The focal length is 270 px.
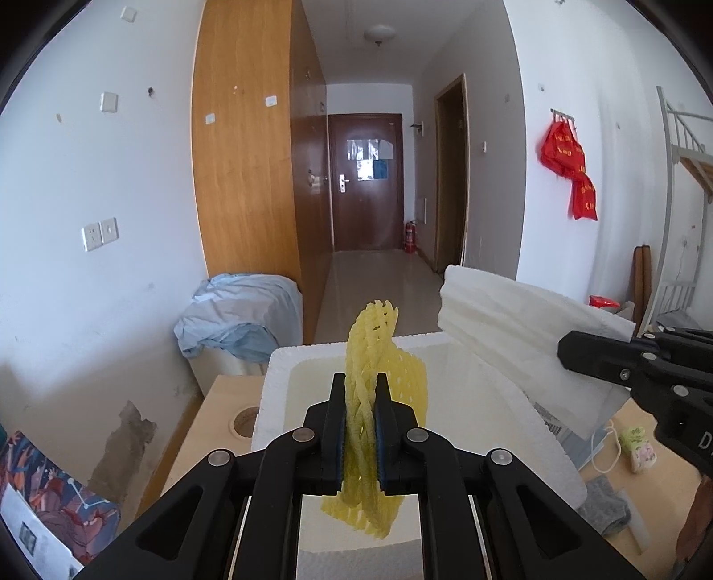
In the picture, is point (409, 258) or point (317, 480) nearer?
point (317, 480)

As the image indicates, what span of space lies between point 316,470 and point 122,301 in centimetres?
112.9

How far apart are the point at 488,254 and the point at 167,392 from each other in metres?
2.107

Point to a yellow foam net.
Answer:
(372, 379)

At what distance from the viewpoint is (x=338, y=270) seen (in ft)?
10.481

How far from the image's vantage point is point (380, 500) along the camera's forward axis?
83 millimetres

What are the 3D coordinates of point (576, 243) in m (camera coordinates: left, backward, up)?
(-1.426, -1.335, 0.440)

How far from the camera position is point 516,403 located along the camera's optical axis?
0.494 ft

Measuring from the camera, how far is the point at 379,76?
2.646 m

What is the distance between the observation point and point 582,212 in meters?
1.161

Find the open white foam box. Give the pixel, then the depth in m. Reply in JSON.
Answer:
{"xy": [276, 379], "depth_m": 0.186}

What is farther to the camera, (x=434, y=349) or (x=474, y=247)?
(x=474, y=247)

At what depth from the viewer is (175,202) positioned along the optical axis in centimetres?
108.1

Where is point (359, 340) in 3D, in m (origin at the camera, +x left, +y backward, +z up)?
(-0.001, -0.119, -0.013)

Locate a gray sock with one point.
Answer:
[606, 504]

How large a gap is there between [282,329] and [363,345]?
3.956ft

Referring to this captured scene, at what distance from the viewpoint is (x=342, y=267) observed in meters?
3.306

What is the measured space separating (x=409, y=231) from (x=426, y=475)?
152.89 inches

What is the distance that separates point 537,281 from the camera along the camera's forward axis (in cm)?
145.8

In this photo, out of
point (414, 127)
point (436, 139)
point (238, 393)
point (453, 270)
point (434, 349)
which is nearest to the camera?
point (453, 270)
